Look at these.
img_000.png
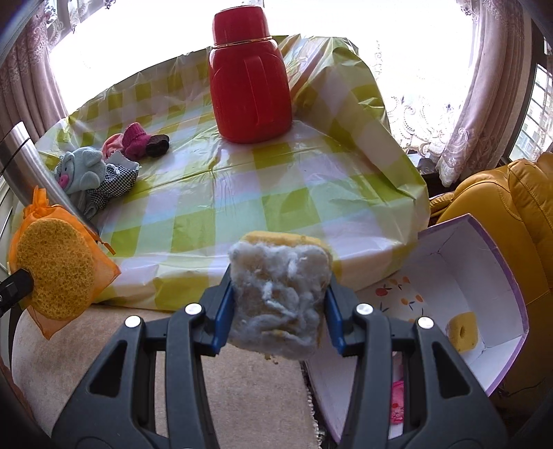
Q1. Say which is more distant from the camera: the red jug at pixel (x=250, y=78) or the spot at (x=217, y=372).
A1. The red jug at pixel (x=250, y=78)

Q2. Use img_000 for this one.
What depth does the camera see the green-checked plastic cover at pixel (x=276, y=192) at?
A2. Around 10.0 inches

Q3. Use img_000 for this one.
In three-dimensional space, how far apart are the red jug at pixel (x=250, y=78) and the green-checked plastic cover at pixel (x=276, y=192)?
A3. Around 6.1 inches

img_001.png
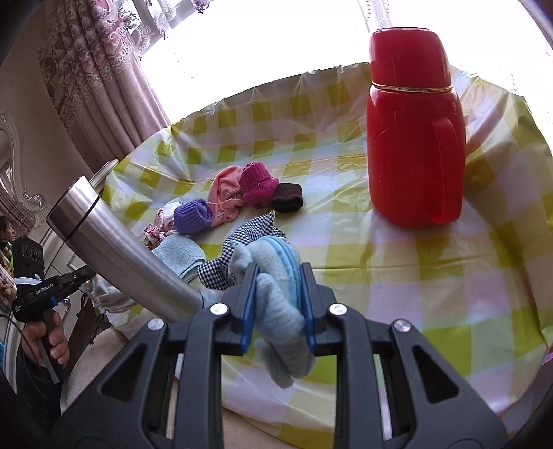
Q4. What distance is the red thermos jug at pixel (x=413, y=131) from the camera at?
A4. Around 6.2 inches

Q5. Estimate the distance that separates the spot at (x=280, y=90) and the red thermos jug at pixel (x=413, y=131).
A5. Around 17.0 inches

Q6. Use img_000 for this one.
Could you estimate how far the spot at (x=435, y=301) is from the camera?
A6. Around 10.4 inches

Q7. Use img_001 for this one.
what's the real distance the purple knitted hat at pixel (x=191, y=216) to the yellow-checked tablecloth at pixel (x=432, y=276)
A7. Around 13.9 inches

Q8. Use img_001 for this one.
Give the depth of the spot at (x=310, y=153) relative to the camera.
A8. Around 18.1 inches

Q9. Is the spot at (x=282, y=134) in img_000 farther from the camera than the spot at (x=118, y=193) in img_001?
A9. No

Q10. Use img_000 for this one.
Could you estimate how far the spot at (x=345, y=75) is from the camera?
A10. Around 9.6 inches

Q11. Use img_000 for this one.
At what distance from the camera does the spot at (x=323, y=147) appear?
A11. Around 11.9 inches

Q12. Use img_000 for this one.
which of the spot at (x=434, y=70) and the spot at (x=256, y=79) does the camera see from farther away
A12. The spot at (x=434, y=70)

